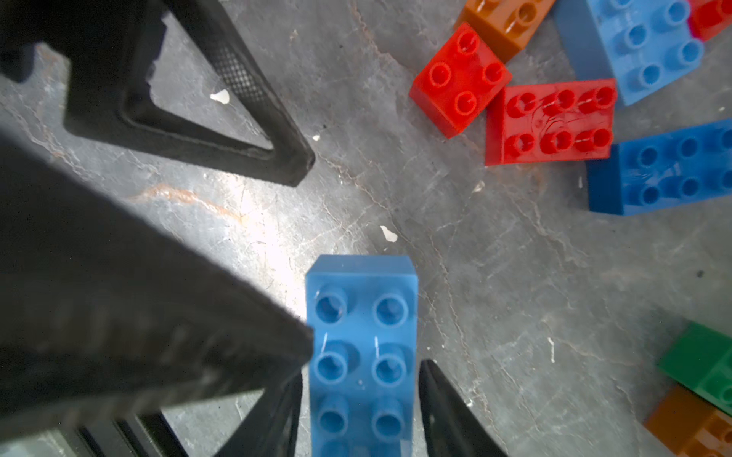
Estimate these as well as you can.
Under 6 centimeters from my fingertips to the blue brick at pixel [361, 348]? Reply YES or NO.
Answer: YES
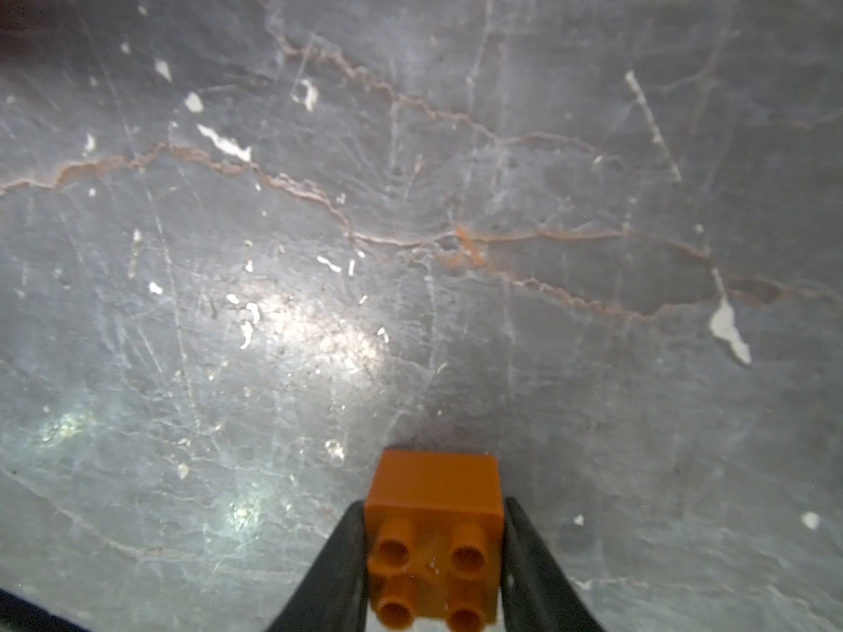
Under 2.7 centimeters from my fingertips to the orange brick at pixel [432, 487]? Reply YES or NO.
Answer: YES
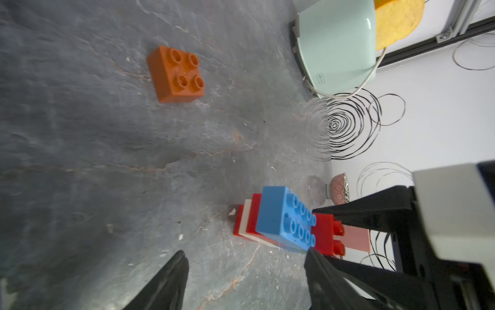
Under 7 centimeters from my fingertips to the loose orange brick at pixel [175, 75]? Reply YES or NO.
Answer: NO
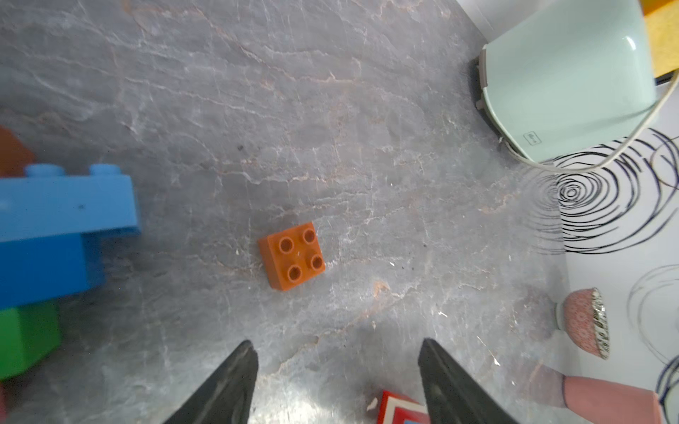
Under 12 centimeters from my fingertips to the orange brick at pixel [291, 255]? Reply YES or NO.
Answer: YES
